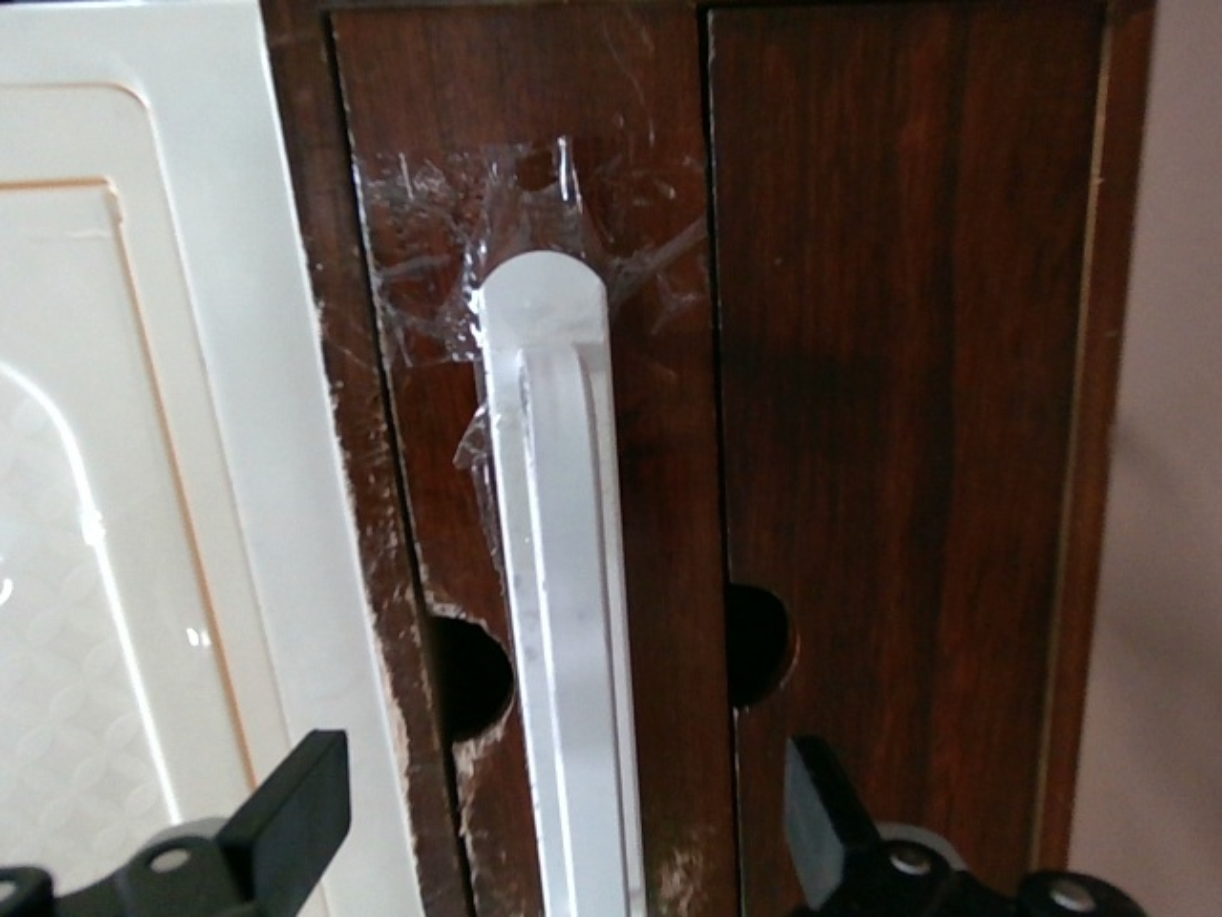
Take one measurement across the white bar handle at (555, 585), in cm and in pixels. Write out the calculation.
Physical span ≈ 2.9 cm
Opposite edges: (507, 589), (623, 581)
Span in the image = √((623 - 507)² + (589 - 581)²) = 116 px
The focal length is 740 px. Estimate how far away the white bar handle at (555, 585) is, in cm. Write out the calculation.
Depth = focal length × physical span / span in the image = 740 × 2.9 / 116 = 18.5 cm
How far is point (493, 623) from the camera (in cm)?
19.6
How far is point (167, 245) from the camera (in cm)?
17.2
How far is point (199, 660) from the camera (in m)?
0.204
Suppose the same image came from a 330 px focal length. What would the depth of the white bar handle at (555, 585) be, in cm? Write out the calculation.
Depth = focal length × physical span / span in the image = 330 × 2.9 / 116 = 8.2 cm
